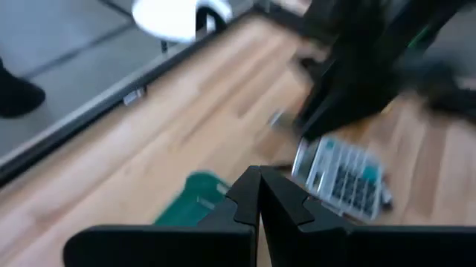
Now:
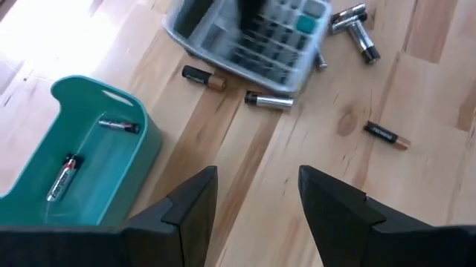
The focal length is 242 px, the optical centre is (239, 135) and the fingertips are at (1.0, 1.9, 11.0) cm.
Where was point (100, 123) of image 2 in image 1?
[198, 202]
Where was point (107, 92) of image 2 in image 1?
[219, 185]
